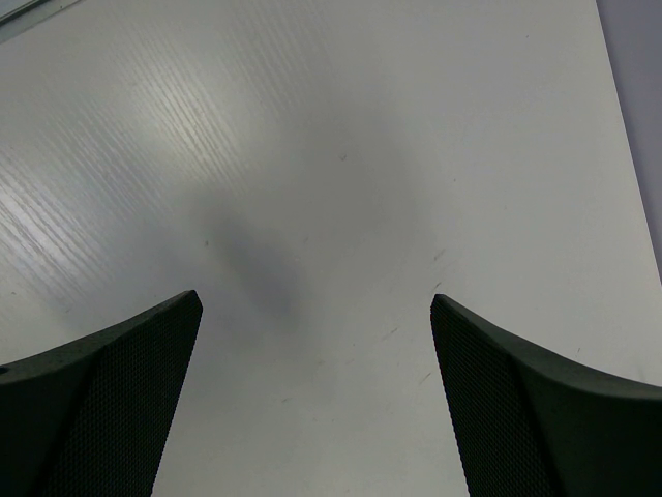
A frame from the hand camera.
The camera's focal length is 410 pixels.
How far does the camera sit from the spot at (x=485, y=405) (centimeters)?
It's 9.6 cm away.
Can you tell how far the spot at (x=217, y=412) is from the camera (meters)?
0.300 m, roughly.
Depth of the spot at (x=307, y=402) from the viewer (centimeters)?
32.7 cm.
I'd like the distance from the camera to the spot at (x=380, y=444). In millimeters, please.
Maybe 364 mm.
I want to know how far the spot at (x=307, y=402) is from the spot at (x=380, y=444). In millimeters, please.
About 91 mm, straight-line.
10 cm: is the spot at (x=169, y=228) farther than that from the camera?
yep
